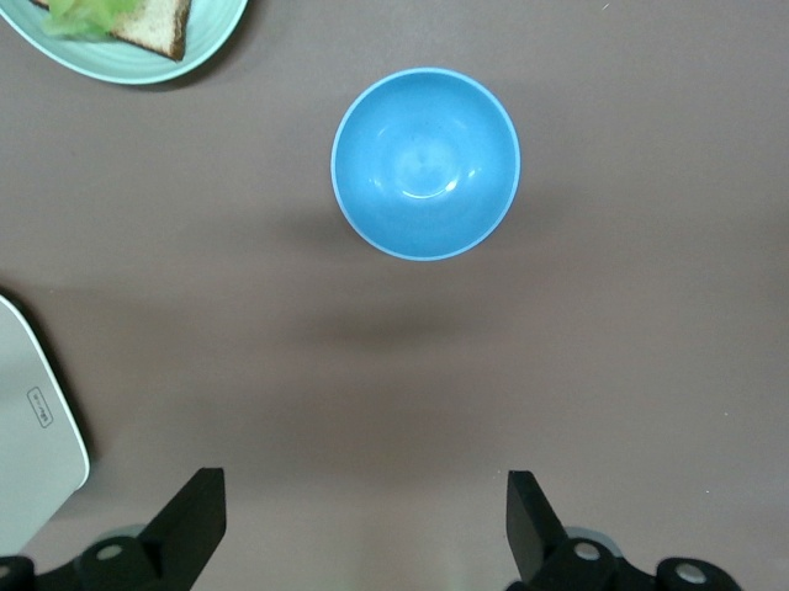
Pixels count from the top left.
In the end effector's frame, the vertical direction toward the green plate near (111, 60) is up.
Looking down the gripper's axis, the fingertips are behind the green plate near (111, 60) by 205 mm.
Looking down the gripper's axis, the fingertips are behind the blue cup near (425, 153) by 223 mm.
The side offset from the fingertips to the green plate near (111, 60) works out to 201 mm to the left.
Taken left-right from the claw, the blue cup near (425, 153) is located 31 mm to the right.
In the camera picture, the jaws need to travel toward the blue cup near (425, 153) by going up.
